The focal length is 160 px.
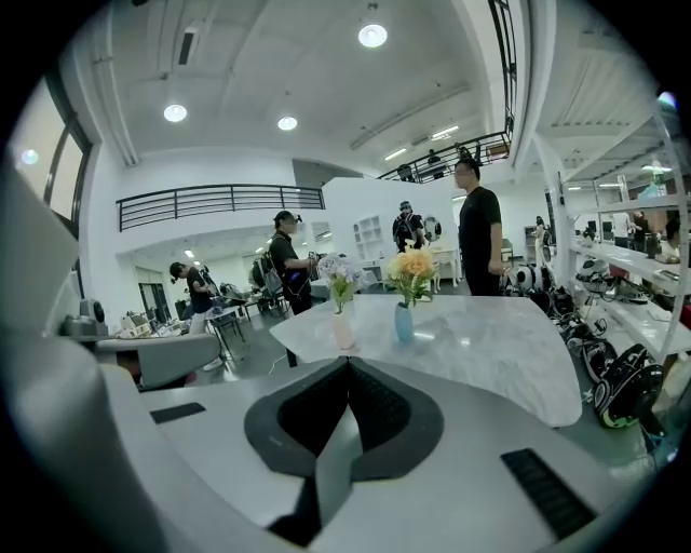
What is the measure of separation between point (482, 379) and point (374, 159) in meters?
9.178

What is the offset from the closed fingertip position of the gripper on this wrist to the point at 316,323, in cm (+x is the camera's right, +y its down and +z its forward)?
(-15.7, 17.5, 70.0)

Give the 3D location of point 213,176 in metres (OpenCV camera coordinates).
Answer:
(-3.783, -2.850, 3.308)

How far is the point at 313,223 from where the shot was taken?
5325 millimetres

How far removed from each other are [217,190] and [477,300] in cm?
560.1

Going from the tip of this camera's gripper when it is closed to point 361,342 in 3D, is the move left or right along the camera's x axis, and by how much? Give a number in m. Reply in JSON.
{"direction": "right", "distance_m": 0.050}

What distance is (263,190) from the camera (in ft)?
14.047

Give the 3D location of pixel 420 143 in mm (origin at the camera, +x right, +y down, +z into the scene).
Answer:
(3159, -6005, 5631)

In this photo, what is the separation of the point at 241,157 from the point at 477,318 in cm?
639.6

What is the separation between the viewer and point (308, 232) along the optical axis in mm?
5078

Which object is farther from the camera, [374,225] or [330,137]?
[330,137]

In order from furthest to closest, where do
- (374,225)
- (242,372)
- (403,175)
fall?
(403,175)
(374,225)
(242,372)

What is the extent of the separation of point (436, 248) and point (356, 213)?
7.956 ft

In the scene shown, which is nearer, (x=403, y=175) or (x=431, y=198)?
(x=431, y=198)

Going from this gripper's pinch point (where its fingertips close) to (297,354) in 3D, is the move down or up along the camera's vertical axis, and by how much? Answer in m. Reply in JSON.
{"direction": "down", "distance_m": 0.225}

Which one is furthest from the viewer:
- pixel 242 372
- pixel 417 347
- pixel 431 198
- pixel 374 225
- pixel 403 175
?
pixel 403 175

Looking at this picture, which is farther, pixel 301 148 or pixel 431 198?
pixel 301 148

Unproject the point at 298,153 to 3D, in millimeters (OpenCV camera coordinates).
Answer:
(-1817, -4496, 4885)

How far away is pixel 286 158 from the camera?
481.5cm

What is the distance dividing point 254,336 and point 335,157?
694.4 cm

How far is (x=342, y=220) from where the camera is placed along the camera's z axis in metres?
4.922

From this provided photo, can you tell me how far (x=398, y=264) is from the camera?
0.421 m

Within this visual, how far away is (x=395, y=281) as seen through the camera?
44.5cm

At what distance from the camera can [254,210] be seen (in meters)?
4.060

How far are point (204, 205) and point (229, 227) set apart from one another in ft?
2.972

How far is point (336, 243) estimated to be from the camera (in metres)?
5.269

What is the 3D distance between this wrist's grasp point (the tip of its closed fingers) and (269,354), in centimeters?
235.7
